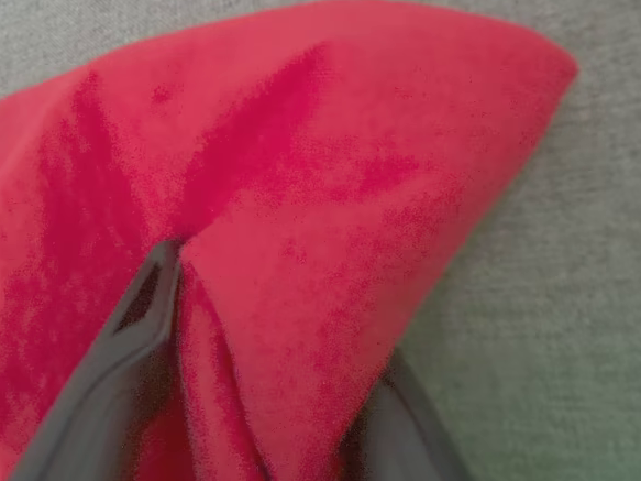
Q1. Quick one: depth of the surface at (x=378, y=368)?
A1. About 8.8 cm from the camera.

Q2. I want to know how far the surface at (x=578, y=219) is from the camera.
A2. It's 9.2 cm away.

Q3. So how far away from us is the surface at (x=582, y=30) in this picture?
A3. About 9.2 cm.

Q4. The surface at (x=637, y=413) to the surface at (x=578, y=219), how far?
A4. approx 2.9 cm

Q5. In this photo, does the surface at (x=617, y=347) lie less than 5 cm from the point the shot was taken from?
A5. no

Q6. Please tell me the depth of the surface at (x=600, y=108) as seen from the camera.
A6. Approximately 9.0 cm.

